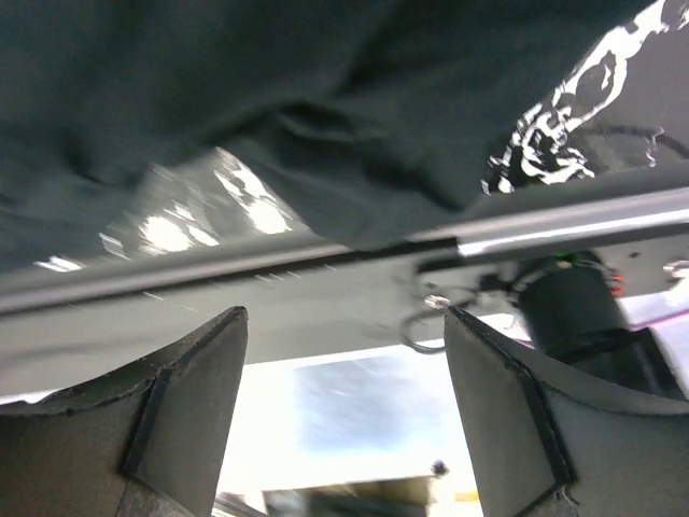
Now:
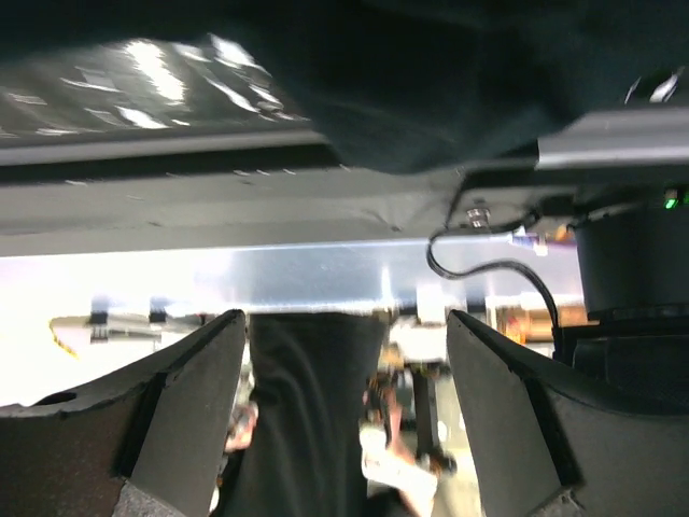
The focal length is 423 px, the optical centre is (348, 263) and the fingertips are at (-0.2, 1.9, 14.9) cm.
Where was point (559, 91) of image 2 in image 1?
[434, 189]
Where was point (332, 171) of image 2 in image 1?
[323, 273]
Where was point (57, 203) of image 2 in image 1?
[136, 318]
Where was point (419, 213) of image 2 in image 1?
[396, 310]
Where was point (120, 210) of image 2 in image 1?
[176, 321]
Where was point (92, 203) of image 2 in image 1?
[158, 315]
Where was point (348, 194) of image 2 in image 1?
[340, 296]
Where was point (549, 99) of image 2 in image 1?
[428, 193]
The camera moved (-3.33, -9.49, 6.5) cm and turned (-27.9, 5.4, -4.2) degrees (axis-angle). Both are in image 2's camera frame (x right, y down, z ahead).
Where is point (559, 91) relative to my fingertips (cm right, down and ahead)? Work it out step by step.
In image 1: (434, 189)
Lens distortion: small
Without the rotation = (434, 189) rotated by (27.9, -5.4, 4.2) degrees = (423, -54)
Shift in y = -54 - 91 = -145 px
Pixels from centre = -54 - 263 = -317 px
Depth = (focal length * move down - pixels from centre * move ahead) / shift = (423 * (-9.49) - (-317) * 6.5) / (-145) = (-4014.27 - (-2060.5)) / (-145) = -1953.77 / (-145) = 13.5 cm
Right of the camera = (x - centre x) * depth / focal length = (559 - 348) * 13.5 / 423 = 6.7 cm
Down from the camera = (y - centre y) * depth / focal length = (91 - 263) * 13.5 / 423 = -5.5 cm
Offset = (right, down, depth) - fingertips = (6.7, -5.5, 13.5) - (-0.2, 1.9, 14.9) = (6.9, -7.4, -1.4) cm
Would closing now pinch that exact spot? no
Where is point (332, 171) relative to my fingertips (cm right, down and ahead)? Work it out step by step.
In image 1: (323, 273)
Lens distortion: small
Without the rotation = (323, 273) rotated by (27.9, -5.4, 4.2) degrees = (284, 47)
Shift in y = 47 - 171 = -124 px
Pixels from centre = 47 - 263 = -216 px
Depth = (focal length * move down - pixels from centre * move ahead) / shift = (423 * (-9.49) - (-216) * 6.5) / (-124) = (-4014.27 - (-1404)) / (-124) = -2610.27 / (-124) = 21.1 cm
Right of the camera = (x - centre x) * depth / focal length = (332 - 348) * 21.1 / 423 = -0.8 cm
Down from the camera = (y - centre y) * depth / focal length = (171 - 263) * 21.1 / 423 = -4.6 cm
Offset = (right, down, depth) - fingertips = (-0.8, -4.6, 21.1) - (-0.2, 1.9, 14.9) = (-0.6, -6.5, 6.2) cm
Would closing now pinch that exact spot? no
